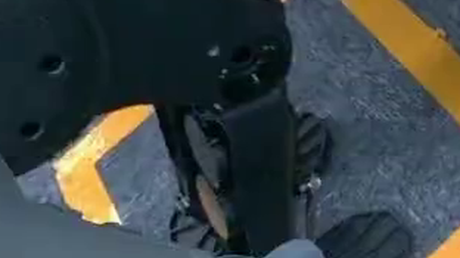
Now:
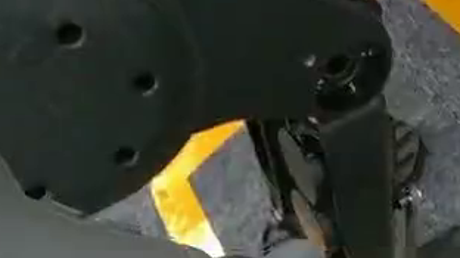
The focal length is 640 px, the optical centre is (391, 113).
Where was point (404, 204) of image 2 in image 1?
[304, 190]
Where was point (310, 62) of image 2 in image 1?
[214, 52]
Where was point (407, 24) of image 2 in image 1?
[322, 20]
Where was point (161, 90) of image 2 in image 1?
[66, 72]
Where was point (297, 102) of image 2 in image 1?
[201, 89]
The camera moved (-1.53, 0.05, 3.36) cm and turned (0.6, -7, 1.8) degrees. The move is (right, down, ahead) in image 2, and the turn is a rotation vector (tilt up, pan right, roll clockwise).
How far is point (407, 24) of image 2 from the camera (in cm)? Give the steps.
Match in image 1: (322, 20)
Lens distortion: small
Corrected for the turn = (322, 20) rotated by (-0.6, 7, -1.8) degrees = (398, 28)
Disparity in x = 398 − 407 = -9 px, too small to triangulate
Depth ≈ 85.9 cm
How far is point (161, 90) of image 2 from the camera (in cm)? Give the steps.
Match in image 1: (66, 72)
Lens distortion: small
Corrected for the turn = (66, 72) rotated by (-0.6, 7, -1.8) degrees = (158, 89)
Disparity in x = 158 − 161 = -3 px, too small to triangulate
Depth ≈ 23.1 cm
